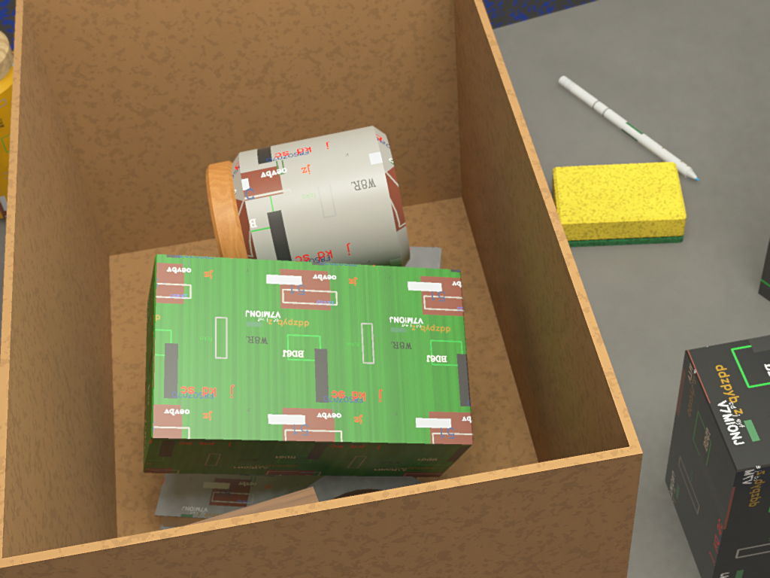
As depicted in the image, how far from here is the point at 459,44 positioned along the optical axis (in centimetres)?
81.9

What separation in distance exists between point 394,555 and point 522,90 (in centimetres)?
54.0

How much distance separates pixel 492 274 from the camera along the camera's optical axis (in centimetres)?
84.7

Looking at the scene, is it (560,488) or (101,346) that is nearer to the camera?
(560,488)

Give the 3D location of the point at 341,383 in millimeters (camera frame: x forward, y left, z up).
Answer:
(677, 22, -49)

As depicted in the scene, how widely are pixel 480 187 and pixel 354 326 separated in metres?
0.182

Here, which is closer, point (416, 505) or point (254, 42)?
point (416, 505)

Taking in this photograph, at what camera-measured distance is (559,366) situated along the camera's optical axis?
65.6cm

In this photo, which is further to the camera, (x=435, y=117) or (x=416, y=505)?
(x=435, y=117)

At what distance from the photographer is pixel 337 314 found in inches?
27.25

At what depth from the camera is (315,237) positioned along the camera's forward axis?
713mm

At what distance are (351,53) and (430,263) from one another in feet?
0.486

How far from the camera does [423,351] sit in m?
0.695

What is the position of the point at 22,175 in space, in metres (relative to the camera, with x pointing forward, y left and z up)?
(0.675, 0.186, 0.058)

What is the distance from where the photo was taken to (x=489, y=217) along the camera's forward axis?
81.7 cm

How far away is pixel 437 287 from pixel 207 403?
14.2cm

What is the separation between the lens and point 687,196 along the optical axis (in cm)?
92.5

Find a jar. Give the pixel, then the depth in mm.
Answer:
[311, 202], 711 mm

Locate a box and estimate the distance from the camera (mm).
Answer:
(304,369), 676 mm
